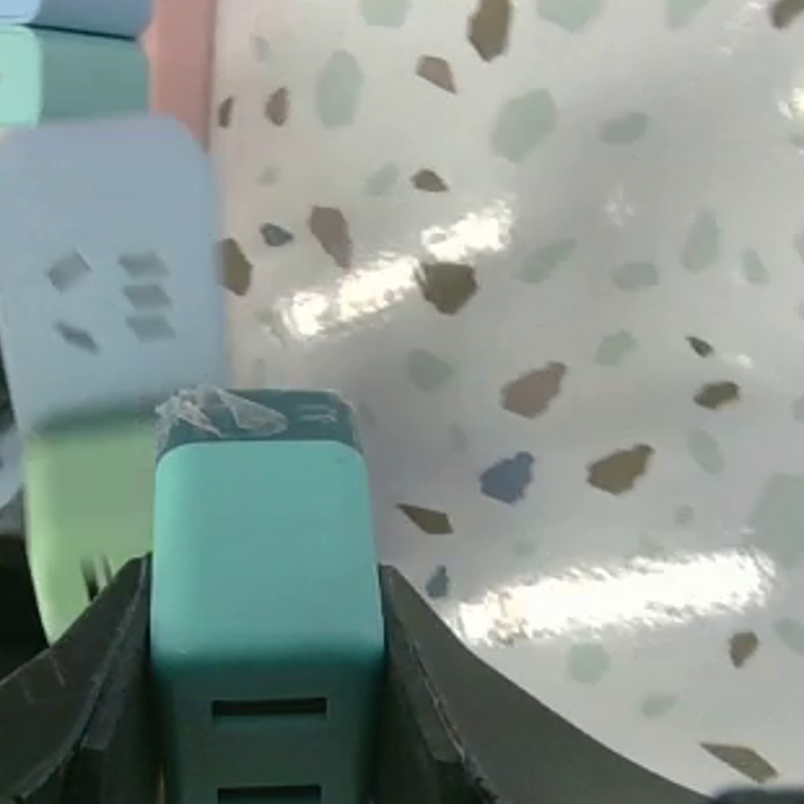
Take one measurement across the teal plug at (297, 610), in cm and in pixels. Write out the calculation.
Physical size ≈ 2.5 cm
Edge pixels: (151, 610), (379, 610)
Apparent size = 379 - 151 = 228 px
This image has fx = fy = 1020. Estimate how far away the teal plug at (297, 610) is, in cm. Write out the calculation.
Distance from the camera = focal length · physical size / apparent size = 1020 · 2.5 / 228 = 11.2 cm
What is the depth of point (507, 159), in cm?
26.6
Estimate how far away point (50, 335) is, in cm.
17.7
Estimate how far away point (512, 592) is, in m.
0.294
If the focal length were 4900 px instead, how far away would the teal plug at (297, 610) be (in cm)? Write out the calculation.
Distance from the camera = focal length · physical size / apparent size = 4900 · 2.5 / 228 = 53.7 cm
